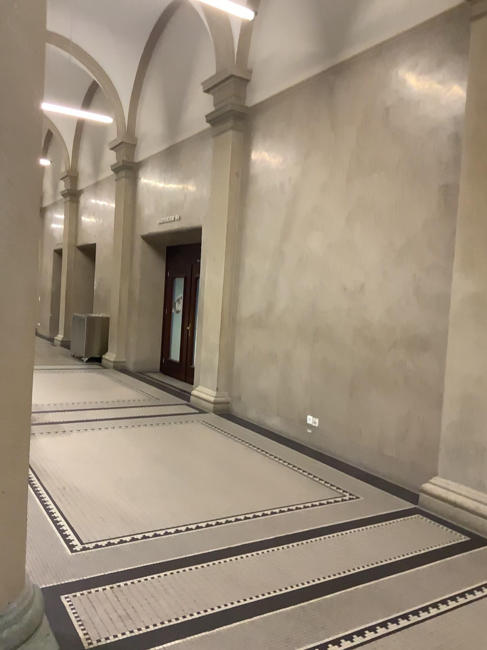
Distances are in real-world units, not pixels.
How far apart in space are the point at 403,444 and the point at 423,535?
1.16 m

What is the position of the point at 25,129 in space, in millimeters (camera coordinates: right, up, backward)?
(-875, 759, -2178)

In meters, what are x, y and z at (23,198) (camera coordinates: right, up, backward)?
(-0.88, 0.48, -2.17)

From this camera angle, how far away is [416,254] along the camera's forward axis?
4820mm

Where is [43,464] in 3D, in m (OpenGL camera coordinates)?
(-1.81, -1.33, -4.91)

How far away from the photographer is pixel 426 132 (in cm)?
473

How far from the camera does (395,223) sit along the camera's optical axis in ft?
16.3

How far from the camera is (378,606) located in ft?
9.55

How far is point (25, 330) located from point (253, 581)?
193 cm

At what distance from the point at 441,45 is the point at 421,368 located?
9.05 feet

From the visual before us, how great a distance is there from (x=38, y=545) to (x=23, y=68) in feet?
8.80

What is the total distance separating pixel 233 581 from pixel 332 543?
885mm

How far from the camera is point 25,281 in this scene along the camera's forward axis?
2217mm

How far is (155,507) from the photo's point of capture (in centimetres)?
401

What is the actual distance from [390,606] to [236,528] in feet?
4.00

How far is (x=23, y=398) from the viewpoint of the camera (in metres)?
2.27

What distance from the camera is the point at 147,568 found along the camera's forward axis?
123 inches

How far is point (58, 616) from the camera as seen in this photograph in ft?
8.43
